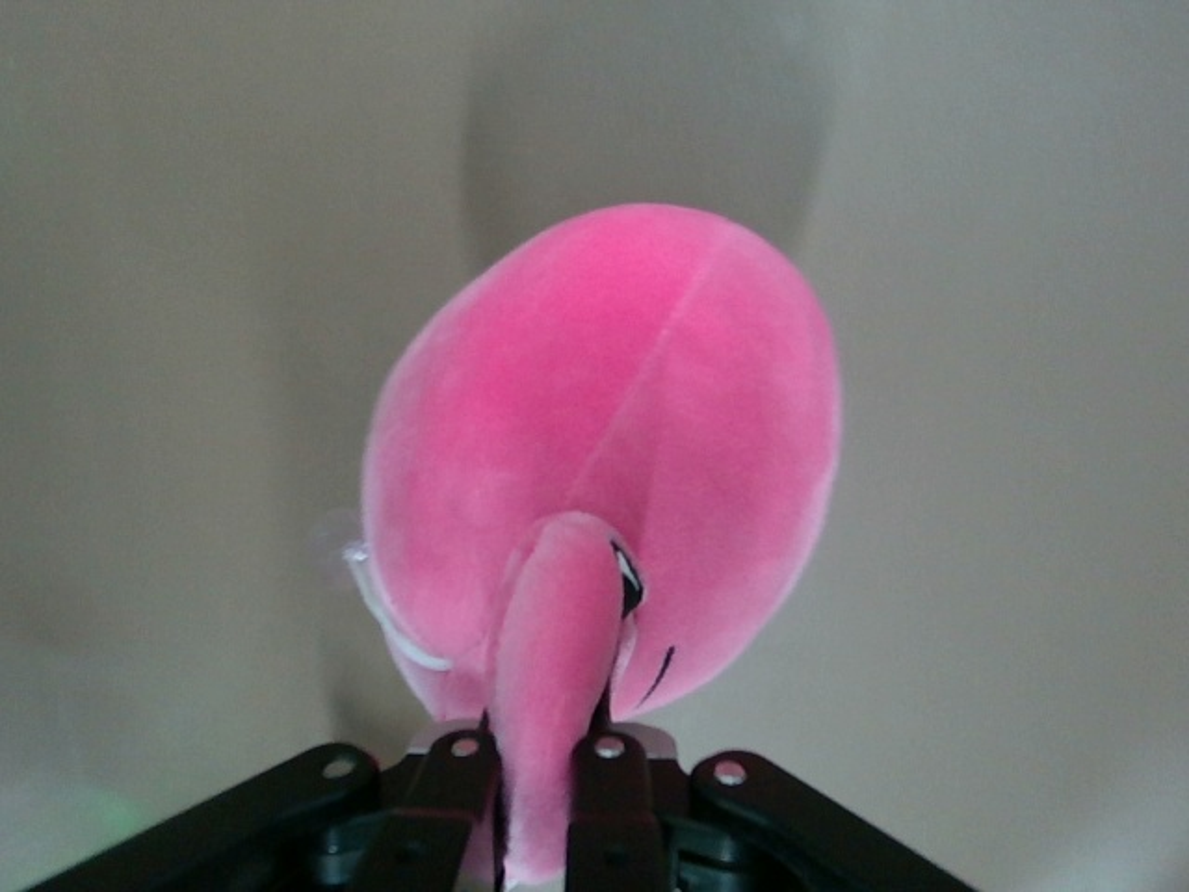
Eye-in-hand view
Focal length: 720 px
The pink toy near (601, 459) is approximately 12.8 centimetres in width.
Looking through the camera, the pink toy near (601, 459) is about 17.2 centimetres away.
